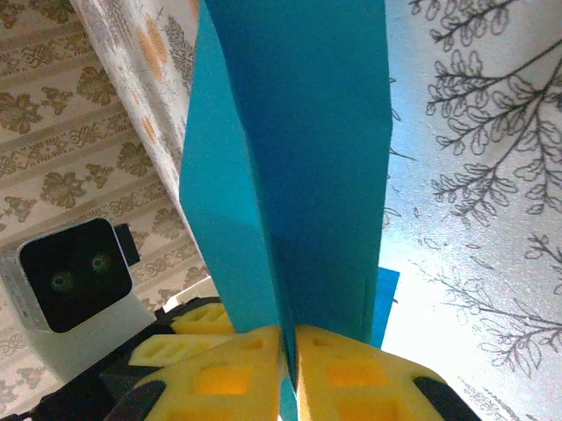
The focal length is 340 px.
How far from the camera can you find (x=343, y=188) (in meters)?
0.085

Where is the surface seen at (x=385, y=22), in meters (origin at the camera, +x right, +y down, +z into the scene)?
(0.022, -0.040, 0.073)

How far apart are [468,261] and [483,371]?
0.041m

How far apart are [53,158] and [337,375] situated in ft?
2.236

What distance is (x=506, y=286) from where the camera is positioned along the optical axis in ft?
0.260

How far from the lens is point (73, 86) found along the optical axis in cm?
59.3

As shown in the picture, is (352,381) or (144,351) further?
(144,351)

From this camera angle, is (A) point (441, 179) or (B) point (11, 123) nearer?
(A) point (441, 179)

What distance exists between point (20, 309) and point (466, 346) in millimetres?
178

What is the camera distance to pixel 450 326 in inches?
4.12

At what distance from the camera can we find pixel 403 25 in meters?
0.070

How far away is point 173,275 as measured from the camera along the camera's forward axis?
0.718 metres

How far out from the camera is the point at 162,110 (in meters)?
0.318

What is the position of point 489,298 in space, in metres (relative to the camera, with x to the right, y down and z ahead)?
(0.052, 0.022, 0.085)

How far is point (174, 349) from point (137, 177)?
594mm

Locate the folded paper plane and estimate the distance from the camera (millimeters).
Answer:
[299,167], 80 millimeters

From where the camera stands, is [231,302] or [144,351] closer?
[231,302]

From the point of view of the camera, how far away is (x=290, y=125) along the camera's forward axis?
0.076m
